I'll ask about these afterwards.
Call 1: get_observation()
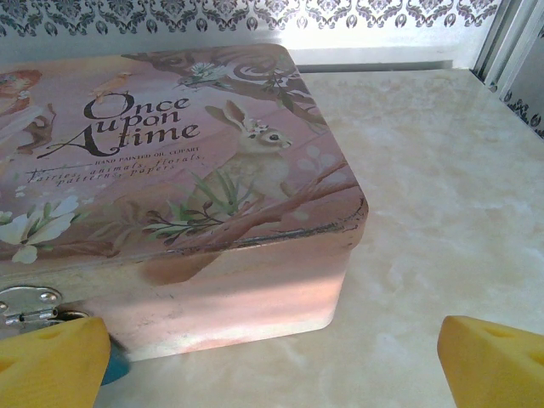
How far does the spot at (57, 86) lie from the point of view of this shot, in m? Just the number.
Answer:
0.196
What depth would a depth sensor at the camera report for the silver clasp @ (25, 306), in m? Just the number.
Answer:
0.116
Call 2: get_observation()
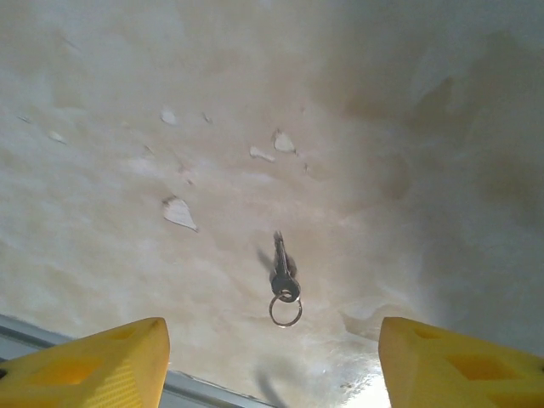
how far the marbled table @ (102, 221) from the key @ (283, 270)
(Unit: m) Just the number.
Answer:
0.089
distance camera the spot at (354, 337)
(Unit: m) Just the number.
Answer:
0.157
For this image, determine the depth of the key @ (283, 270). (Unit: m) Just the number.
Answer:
0.149
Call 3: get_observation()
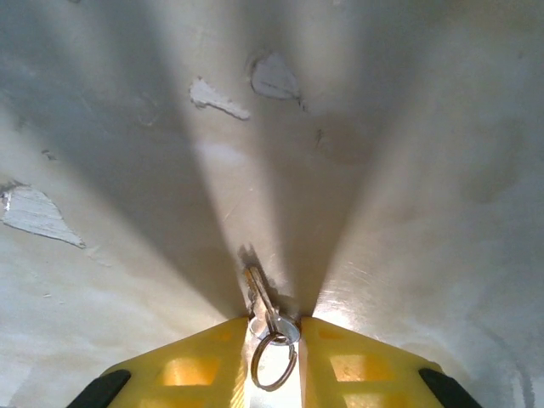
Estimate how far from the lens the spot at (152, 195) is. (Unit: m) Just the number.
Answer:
0.066
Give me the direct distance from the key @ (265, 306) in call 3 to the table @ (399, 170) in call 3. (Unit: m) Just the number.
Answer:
0.046
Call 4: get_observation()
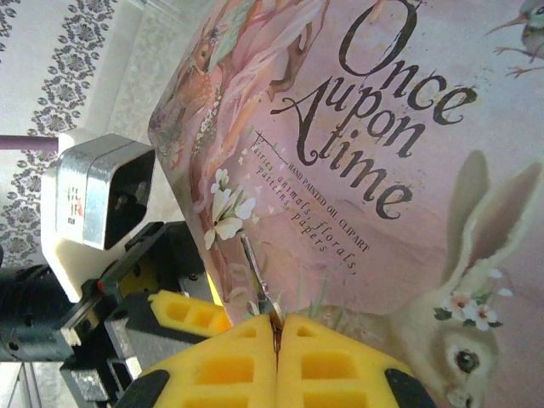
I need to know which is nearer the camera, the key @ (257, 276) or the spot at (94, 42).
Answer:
key @ (257, 276)
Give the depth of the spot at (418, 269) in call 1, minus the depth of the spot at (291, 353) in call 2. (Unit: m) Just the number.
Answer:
0.037
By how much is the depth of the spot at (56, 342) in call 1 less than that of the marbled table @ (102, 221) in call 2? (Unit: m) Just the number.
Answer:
0.084
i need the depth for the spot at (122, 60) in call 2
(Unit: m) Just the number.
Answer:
0.128
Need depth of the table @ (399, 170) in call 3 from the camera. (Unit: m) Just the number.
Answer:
0.062
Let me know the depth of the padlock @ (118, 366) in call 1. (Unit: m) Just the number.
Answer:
0.156
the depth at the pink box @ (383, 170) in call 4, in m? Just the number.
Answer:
0.093
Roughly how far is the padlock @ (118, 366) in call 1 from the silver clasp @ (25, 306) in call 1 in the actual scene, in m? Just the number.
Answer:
0.058
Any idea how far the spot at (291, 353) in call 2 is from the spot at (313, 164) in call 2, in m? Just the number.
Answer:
0.098
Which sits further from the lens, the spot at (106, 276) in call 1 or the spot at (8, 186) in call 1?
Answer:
spot at (8, 186) in call 1
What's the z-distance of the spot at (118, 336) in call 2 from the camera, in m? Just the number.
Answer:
0.078
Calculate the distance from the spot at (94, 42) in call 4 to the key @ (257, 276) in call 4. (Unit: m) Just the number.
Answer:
0.706
